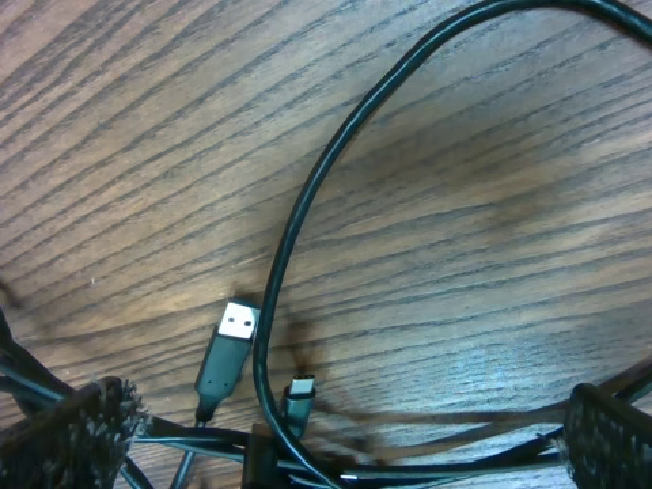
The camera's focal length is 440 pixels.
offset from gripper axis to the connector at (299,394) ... 2.0 cm left, 4.5 cm down
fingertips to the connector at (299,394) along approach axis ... 5.0 cm
